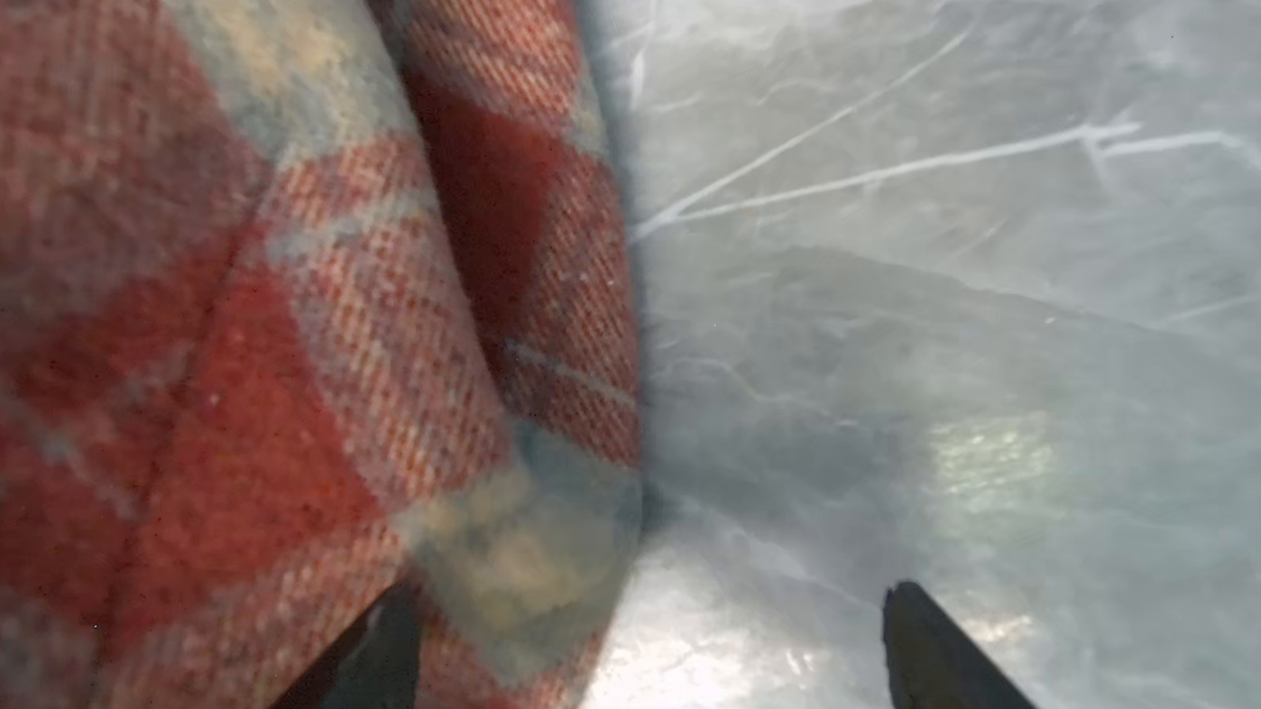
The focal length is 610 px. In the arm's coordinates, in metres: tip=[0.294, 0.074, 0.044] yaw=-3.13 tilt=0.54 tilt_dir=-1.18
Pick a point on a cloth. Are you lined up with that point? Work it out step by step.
Cloth: pixel (222, 317)
Where the gripper would land: (676, 533)
Offset right in the image ≈ -0.061 m
Offset up in the image ≈ 0.043 m
Image right, in the arm's axes = (cos(yaw), sin(yaw)) = (cos(-3.13), sin(-3.13)) = (-1.000, -0.012)
Image up, in the arm's axes = (-sin(yaw), cos(yaw)) = (0.012, -1.000)
Move = offset right · image right + offset up · image up = -0.061 · (-1.000, -0.012) + 0.043 · (0.012, -1.000) = (0.062, -0.042) m
Goal = tip + move = (0.294, 0.074) + (0.062, -0.042) = (0.356, 0.032) m
Distance to move = √(0.062² + (-0.042)²) = 0.075 m
Lined up (within 0.02 m)? 0.075 ≥ 0.02, so no
